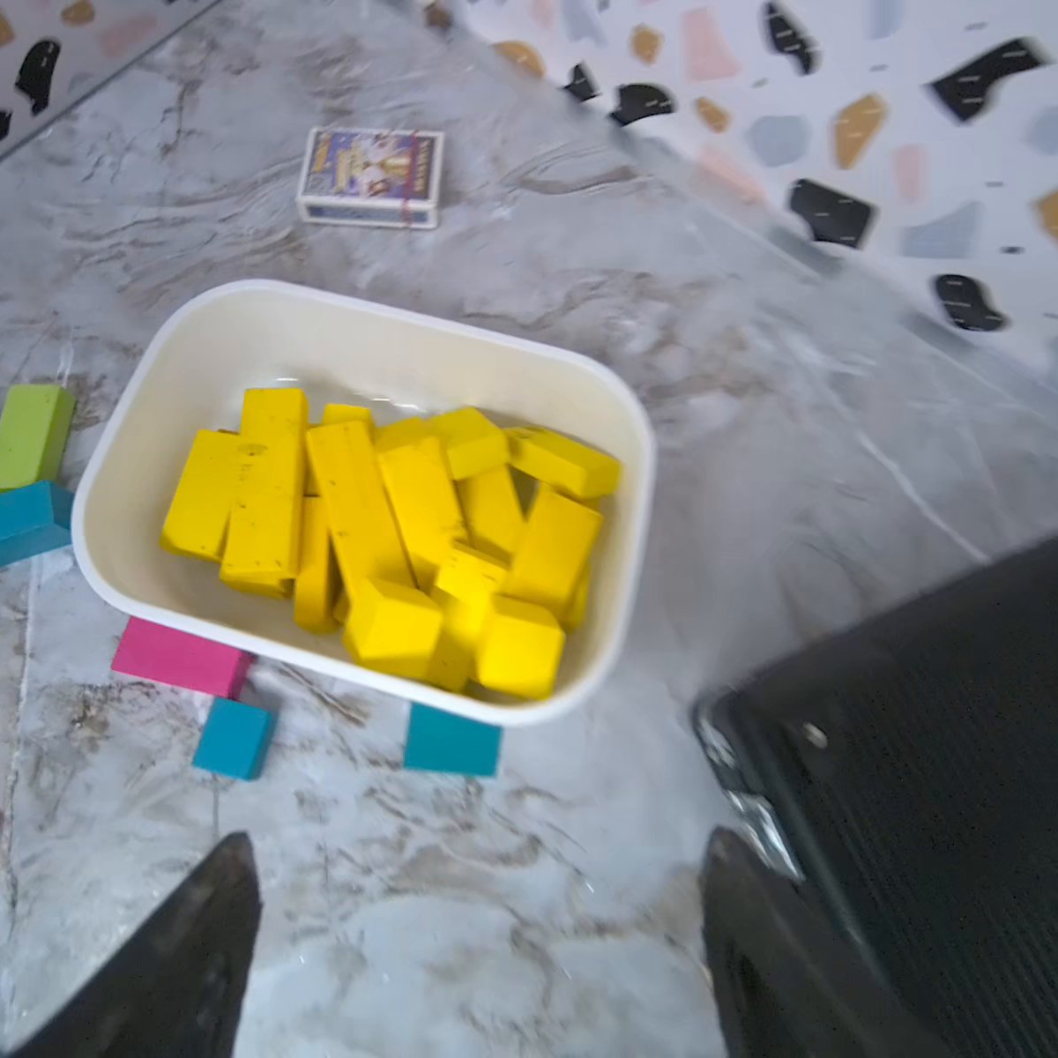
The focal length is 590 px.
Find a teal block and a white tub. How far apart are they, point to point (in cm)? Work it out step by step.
Teal block: at (10, 526), depth ≈ 29.7 cm
White tub: at (262, 332), depth ≈ 31.4 cm
Offset in the image plane ≈ 15.3 cm
Depth offset = 31.4 - 29.7 = 1.7 cm
Straight-line distance = sqrt(offset in the image plane^2 + depth offset^2) = sqrt(15.3^2 + 1.7^2) = 15.4 cm
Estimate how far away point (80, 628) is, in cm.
30.6
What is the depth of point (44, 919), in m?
0.27
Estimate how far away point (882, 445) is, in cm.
33.8
